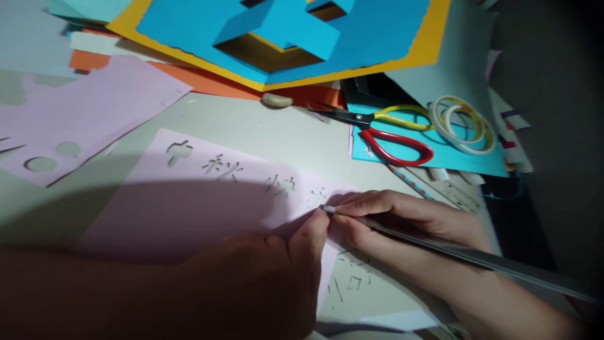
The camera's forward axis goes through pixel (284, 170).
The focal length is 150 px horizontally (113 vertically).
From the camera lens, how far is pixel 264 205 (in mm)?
143

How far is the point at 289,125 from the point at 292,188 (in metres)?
0.10

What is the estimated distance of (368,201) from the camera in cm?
11.6

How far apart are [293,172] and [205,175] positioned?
86 mm

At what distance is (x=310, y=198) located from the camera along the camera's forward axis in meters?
0.15

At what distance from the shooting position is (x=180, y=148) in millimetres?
141

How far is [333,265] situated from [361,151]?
0.16 meters

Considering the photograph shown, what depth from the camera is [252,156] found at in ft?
0.49

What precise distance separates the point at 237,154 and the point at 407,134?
0.21 m

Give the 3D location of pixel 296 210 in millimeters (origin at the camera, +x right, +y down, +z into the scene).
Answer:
(12, 54, 148)

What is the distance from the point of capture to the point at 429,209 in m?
0.10

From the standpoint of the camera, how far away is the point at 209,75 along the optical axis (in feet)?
0.54

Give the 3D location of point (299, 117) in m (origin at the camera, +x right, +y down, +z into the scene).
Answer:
(0.019, -0.083, 0.173)

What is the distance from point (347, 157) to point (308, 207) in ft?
0.29

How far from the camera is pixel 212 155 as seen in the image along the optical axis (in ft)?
0.46

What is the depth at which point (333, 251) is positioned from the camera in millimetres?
145

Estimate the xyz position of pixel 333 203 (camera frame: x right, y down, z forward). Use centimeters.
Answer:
(5.3, 4.7, 15.6)
